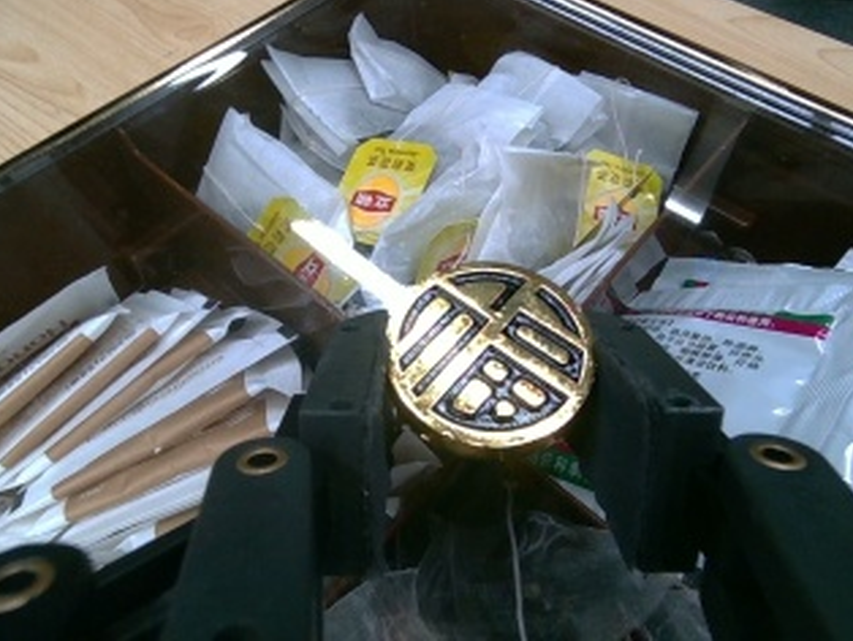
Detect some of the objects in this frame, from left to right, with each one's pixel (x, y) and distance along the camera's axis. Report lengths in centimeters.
1. white tea bag: [245, 169], 16.2 cm
2. white tea bag: [330, 96], 17.7 cm
3. white tea bag: [392, 74], 18.8 cm
4. white tea bag: [455, 118], 16.6 cm
5. white tea bag: [531, 218], 15.2 cm
6. white tea bag: [574, 112], 17.2 cm
7. white tea bag: [639, 126], 17.6 cm

